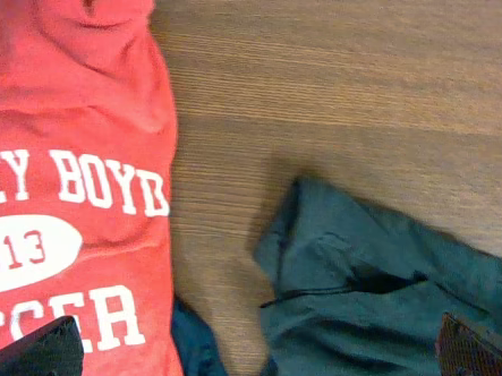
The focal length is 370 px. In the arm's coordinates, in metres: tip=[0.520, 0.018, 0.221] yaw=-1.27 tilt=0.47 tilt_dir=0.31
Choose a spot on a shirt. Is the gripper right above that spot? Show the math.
Shirt: at (37, 143)
Going straight down, the gripper lands at: (260, 246)
Gap right in the image ≈ -0.178 m
Gap up in the image ≈ 0.082 m
Image right, in the arm's axes = (cos(yaw), sin(yaw)) = (cos(-1.27), sin(-1.27)) = (0.296, -0.955)
Image up, in the arm's axes = (-sin(yaw), cos(yaw)) = (0.955, 0.296)
Move = gap right × image right + gap up × image up = -0.178 × (0.296, -0.955) + 0.082 × (0.955, 0.296) = (0.026, 0.194) m
Target = tip + move = (0.520, 0.018) + (0.026, 0.194) = (0.546, 0.212) m
Length of the move = √(0.026² + 0.194²) = 0.196 m
Lined up (within 0.02 m)? 0.196 ≥ 0.02, so no
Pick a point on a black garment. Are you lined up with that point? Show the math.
Black garment: at (369, 273)
Going straight down, the gripper lands at: (260, 246)
Gap right in the image ≈ 0.095 m
Gap up in the image ≈ -0.022 m
Image right, in the arm's axes = (cos(yaw), sin(yaw)) = (cos(-1.27), sin(-1.27)) = (0.296, -0.955)
Image up, in the arm's axes = (-sin(yaw), cos(yaw)) = (0.955, 0.296)
Move = gap right × image right + gap up × image up = 0.095 × (0.296, -0.955) + (-0.022) × (0.955, 0.296) = (0.007, -0.097) m
Target = tip + move = (0.520, 0.018) + (0.007, -0.097) = (0.527, -0.079) m
Length of the move = √(0.007² + (-0.097)²) = 0.097 m
Lined up (within 0.02 m)? 0.097 ≥ 0.02, so no
